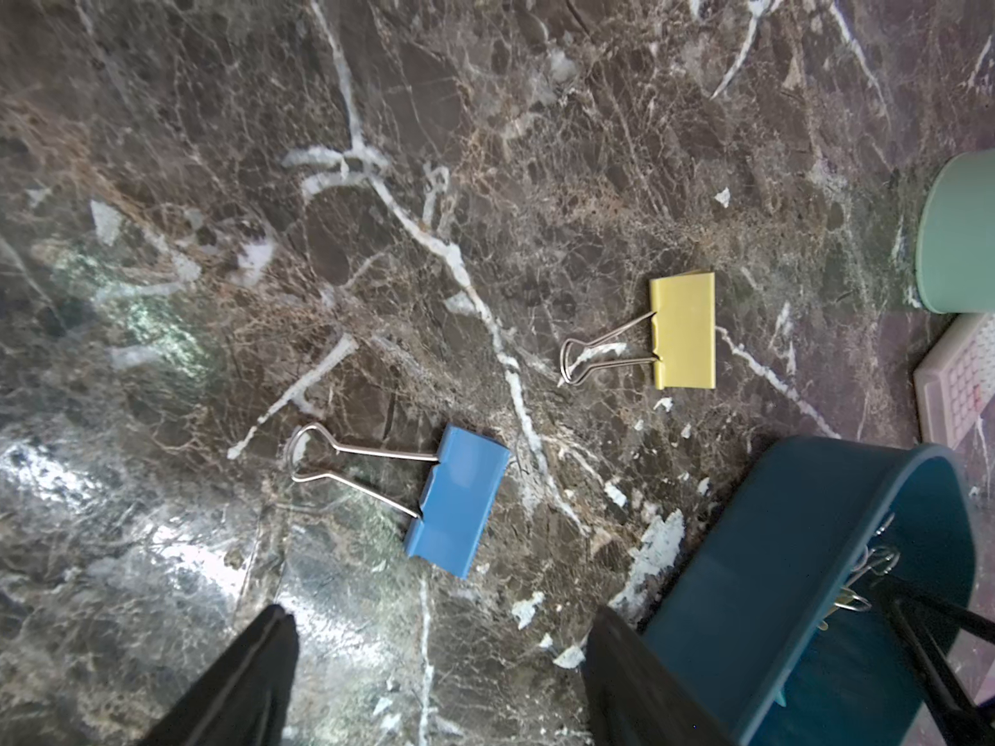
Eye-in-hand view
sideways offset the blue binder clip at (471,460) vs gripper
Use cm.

About 1.3 centimeters right, I think.

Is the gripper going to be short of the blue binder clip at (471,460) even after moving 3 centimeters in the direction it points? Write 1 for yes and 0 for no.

1

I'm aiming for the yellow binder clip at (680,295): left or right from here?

That's right.

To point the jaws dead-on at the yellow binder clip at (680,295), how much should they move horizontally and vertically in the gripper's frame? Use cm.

It's 11.1 centimeters right and 3.3 centimeters up in the gripper's frame.

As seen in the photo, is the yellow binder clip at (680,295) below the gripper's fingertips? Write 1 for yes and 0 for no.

0.

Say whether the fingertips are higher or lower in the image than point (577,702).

The fingertips are higher in the image.

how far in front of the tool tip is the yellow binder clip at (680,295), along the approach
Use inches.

5.2 inches more.

